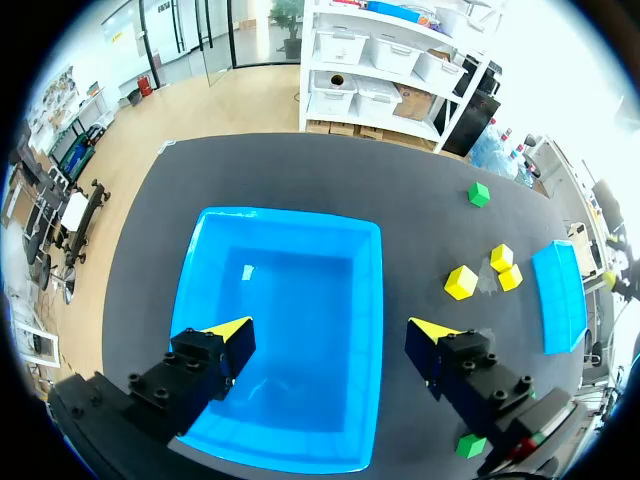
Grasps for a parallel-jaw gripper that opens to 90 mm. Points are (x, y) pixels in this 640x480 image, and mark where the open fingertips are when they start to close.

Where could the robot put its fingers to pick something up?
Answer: [[445, 266], [471, 299]]

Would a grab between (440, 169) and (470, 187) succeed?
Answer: No

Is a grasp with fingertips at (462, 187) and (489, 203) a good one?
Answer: Yes

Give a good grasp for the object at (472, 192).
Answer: [[472, 182], [480, 211]]

